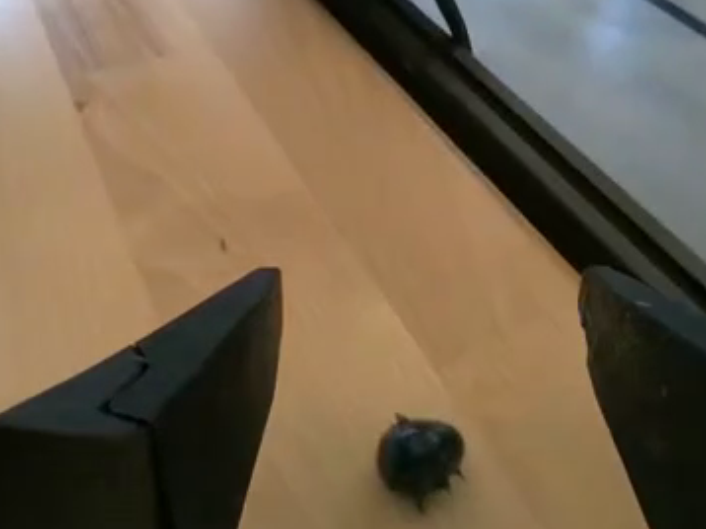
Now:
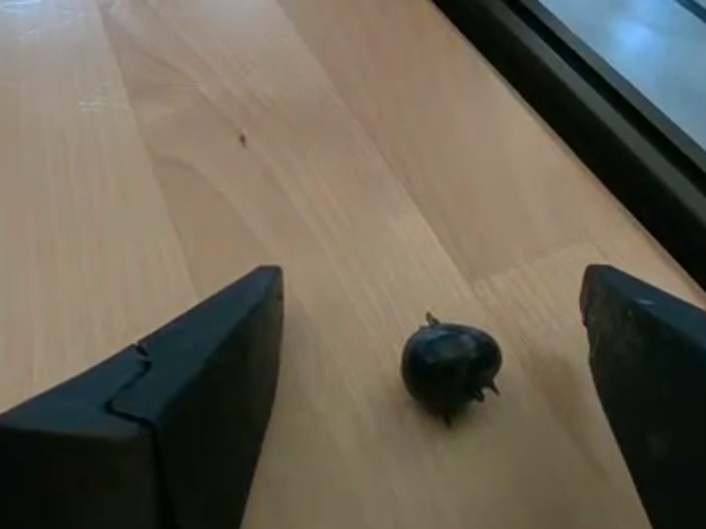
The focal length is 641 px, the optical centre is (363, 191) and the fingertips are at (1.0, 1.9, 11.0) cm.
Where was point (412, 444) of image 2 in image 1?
[388, 527]
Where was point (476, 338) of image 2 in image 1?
[440, 434]
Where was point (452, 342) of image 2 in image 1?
[419, 439]
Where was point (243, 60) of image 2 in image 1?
[219, 163]
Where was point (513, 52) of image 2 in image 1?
[470, 127]
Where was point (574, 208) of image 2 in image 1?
[532, 283]
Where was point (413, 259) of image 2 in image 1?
[384, 351]
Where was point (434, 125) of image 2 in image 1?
[400, 213]
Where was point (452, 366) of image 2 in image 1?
[421, 459]
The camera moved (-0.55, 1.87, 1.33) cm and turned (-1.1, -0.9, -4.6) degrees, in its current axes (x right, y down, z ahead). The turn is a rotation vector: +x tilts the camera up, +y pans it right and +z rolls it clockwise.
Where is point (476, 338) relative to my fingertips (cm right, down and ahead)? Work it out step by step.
In image 1: (440, 434)
Lens distortion: small
With the camera's turn undone = (440, 434) rotated by (1.1, 0.9, 4.6) degrees = (430, 426)
Shift in y = 426 - 338 = 88 px
Pixels from centre = 426 - 191 = 235 px
Depth = (focal length * move down - pixels from centre * move ahead) / shift = (641 * 1.87 - 235 * 1.33) / 88 = (1198.67 - 312.55) / 88 = 886.12 / 88 = 10.1 cm
Right of the camera = (x - centre x) * depth / focal length = (476 - 363) * 10.1 / 641 = 1.8 cm
Down from the camera = (y - centre y) * depth / focal length = (338 - 191) * 10.1 / 641 = 2.3 cm
Offset = (right, down, depth) - fingertips = (1.8, 2.3, 10.1) - (1.0, 1.9, 11.0) = (0.8, 0.4, -0.9) cm
If I closed now, would that point be between the fingertips? yes
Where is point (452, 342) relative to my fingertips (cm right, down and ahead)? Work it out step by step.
In image 1: (419, 439)
Lens distortion: small
With the camera's turn undone = (419, 439) rotated by (1.1, 0.9, 4.6) degrees = (409, 429)
Shift in y = 429 - 342 = 87 px
Pixels from centre = 429 - 191 = 238 px
Depth = (focal length * move down - pixels from centre * move ahead) / shift = (641 * 1.87 - 238 * 1.33) / 87 = (1198.67 - 316.54) / 87 = 882.13 / 87 = 10.1 cm
Right of the camera = (x - centre x) * depth / focal length = (452 - 363) * 10.1 / 641 = 1.4 cm
Down from the camera = (y - centre y) * depth / focal length = (342 - 191) * 10.1 / 641 = 2.4 cm
Offset = (right, down, depth) - fingertips = (1.4, 2.4, 10.1) - (1.0, 1.9, 11.0) = (0.4, 0.5, -0.9) cm
If I closed now, would that point be between the fingertips? yes
